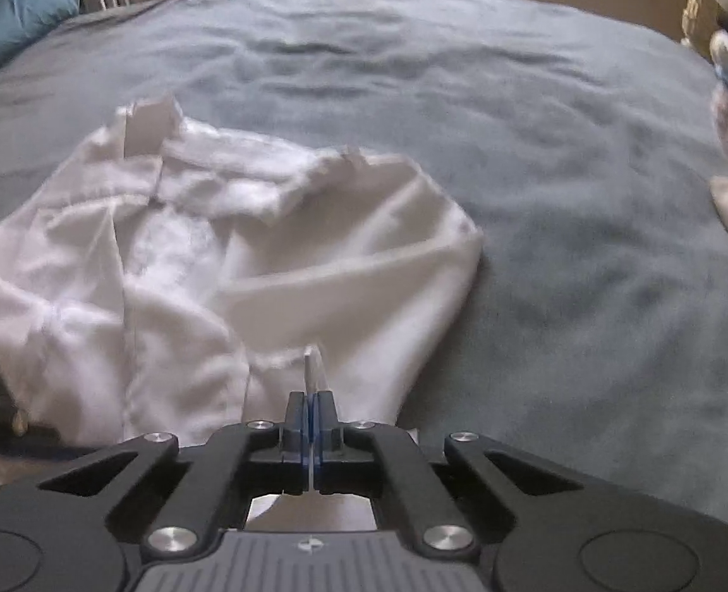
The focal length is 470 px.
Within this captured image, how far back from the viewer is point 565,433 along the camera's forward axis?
0.21 meters

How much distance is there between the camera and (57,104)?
0.49 meters

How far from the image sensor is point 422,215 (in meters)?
0.30

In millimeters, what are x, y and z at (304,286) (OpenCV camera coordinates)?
(-32, -5, 254)

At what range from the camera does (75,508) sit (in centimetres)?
5.9

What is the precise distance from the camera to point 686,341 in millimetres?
245

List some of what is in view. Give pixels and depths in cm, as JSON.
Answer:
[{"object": "white shirt", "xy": [188, 261], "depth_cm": 27.6}, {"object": "blue bedspread", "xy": [441, 66], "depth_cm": 49.1}]

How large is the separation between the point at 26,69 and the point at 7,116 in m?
0.25

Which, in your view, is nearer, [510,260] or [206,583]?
[206,583]

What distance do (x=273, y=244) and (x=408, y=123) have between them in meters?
0.19

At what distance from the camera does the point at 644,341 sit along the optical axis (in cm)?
24.6

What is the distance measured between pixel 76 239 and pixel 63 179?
0.10 metres

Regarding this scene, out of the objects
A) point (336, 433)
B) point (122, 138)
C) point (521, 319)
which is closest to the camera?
point (336, 433)

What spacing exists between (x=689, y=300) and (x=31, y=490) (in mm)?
347

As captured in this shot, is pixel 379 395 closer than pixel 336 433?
No

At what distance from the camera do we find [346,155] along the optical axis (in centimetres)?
31.0

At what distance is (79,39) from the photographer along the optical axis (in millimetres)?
712

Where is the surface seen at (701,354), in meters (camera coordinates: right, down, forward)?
(0.213, 0.037, 0.238)
